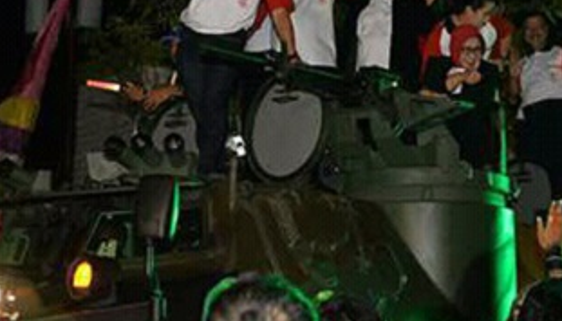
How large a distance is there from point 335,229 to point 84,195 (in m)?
1.37

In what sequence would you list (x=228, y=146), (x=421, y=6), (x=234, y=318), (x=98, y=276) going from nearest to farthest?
(x=234, y=318) → (x=98, y=276) → (x=228, y=146) → (x=421, y=6)

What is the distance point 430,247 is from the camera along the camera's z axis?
21.6 ft

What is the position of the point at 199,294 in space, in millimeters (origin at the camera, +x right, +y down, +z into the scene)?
(-364, 601, 5766)

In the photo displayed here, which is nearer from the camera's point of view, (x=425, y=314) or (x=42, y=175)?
(x=425, y=314)

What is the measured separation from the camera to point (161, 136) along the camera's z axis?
8.31 metres

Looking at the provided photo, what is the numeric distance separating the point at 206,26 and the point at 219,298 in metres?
5.04

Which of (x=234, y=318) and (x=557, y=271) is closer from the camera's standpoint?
(x=234, y=318)

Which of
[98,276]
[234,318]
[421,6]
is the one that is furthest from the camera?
[421,6]

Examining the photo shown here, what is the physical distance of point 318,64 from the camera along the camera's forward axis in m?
8.22

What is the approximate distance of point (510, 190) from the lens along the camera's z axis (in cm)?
712

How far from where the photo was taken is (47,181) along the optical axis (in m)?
8.33

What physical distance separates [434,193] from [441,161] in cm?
24

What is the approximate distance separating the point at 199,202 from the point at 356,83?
4.53ft

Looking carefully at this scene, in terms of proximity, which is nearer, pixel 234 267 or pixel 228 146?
pixel 234 267

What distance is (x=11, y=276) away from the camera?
6.49 m

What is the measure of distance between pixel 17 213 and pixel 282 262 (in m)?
1.95

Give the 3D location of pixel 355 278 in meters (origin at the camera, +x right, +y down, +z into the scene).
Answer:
(0.36, 0.58, 6.34)

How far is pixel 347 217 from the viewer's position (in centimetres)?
658

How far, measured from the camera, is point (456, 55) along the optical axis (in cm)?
808

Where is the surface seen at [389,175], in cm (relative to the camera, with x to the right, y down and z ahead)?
(57, 8, 682)

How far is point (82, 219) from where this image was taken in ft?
22.7

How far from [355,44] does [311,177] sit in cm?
190
